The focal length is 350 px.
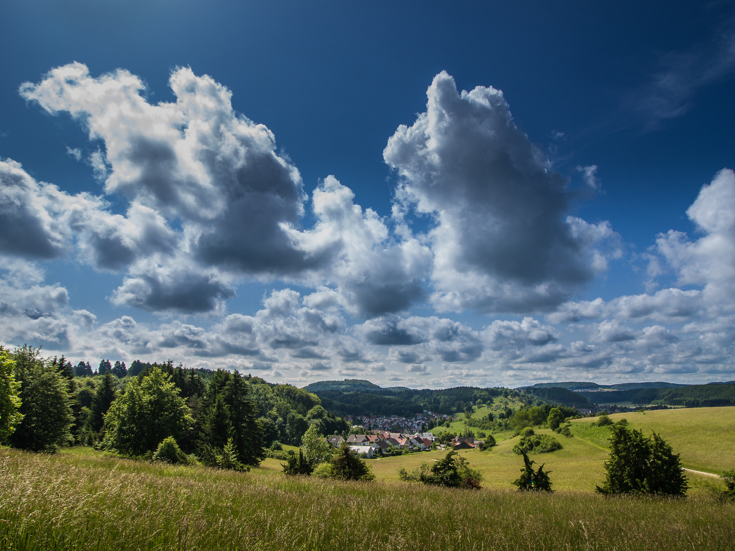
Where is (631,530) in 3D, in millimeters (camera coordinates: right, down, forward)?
(4585, 4402, 5488)

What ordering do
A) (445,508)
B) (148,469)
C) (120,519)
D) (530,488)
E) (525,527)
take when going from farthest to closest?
(530,488) → (148,469) → (445,508) → (525,527) → (120,519)

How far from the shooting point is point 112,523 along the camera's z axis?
13.0 feet

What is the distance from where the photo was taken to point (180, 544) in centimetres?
384

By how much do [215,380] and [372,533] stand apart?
5813 centimetres

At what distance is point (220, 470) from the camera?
48.8 ft

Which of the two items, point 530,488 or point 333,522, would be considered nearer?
point 333,522

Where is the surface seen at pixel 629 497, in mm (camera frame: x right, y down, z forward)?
(10264, 8624, 12395)

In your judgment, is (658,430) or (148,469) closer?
(148,469)

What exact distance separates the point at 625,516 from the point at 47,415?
4787cm

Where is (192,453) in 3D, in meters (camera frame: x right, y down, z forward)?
(-19.18, 20.40, 43.37)

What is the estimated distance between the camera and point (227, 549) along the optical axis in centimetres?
392

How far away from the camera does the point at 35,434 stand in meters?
37.1

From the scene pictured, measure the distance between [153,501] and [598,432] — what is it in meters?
85.4

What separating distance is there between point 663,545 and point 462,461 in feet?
49.9

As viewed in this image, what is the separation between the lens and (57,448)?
37672 millimetres

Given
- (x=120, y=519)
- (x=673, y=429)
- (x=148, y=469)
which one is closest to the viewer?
(x=120, y=519)

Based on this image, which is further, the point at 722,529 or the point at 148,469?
the point at 148,469

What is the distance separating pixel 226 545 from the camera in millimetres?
4045

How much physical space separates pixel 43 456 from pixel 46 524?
13133mm

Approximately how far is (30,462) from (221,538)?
7813 millimetres

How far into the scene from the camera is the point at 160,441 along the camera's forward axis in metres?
40.0

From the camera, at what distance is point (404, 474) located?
2280 cm
